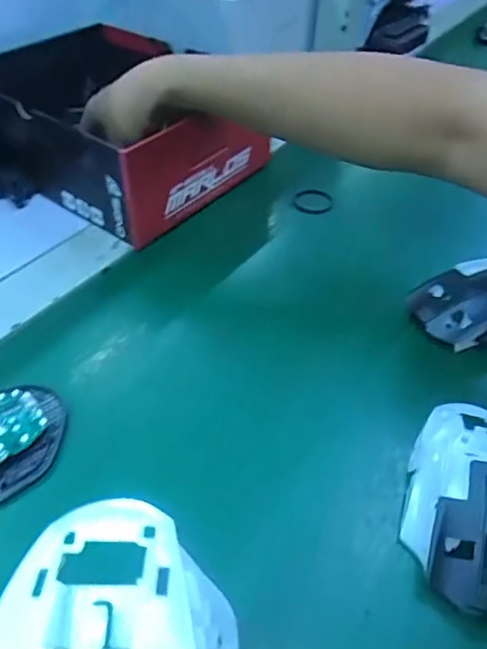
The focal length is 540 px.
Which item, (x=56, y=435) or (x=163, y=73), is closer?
(x=56, y=435)

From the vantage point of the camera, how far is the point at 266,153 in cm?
51.4

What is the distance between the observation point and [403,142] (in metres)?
0.352

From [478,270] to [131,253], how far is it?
0.267 metres

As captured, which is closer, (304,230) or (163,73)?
(163,73)

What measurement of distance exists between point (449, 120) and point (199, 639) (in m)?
0.317

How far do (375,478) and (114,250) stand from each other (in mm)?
271

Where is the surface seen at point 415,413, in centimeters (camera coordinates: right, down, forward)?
(13.0, 6.7, 41.6)

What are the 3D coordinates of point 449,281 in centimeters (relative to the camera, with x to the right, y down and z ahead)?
(14.5, -3.0, 38.3)

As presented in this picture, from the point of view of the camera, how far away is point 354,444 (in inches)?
16.61

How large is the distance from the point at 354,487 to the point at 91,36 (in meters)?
0.529

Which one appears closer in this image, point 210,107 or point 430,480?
point 430,480

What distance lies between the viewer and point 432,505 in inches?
10.95

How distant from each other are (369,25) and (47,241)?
534mm

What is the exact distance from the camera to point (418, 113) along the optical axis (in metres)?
0.339

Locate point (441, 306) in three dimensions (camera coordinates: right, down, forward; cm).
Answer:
(13.6, -1.3, 37.5)

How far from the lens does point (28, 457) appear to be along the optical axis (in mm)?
315

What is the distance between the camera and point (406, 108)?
1.122 feet

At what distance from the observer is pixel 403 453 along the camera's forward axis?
413 mm

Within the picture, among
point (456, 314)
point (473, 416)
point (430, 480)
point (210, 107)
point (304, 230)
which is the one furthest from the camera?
point (304, 230)

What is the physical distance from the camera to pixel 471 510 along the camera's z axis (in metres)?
0.267

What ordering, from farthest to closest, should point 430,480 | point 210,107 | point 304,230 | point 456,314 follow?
1. point 304,230
2. point 210,107
3. point 456,314
4. point 430,480

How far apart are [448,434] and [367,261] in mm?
198
